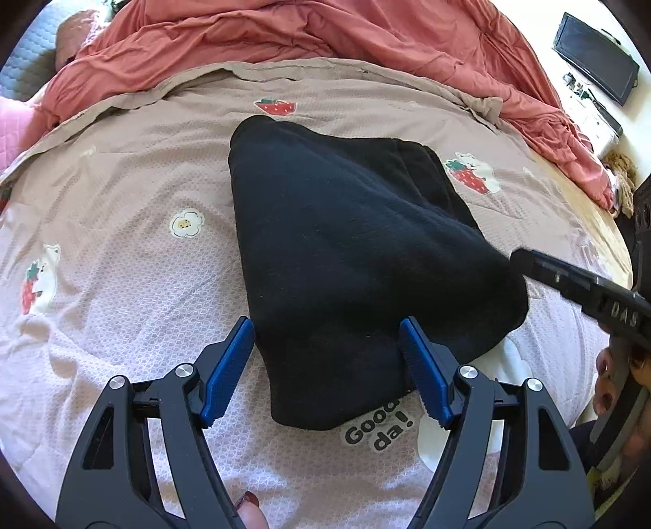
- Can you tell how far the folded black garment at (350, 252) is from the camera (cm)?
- 13.1 centimetres.
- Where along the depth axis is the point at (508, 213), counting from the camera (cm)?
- 27.5 centimetres.
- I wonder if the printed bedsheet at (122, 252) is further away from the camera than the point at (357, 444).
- Yep.
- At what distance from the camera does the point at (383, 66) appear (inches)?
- 16.6 inches.
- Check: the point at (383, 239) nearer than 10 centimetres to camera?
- Nope.
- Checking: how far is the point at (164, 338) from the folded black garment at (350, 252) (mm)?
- 141 millimetres.
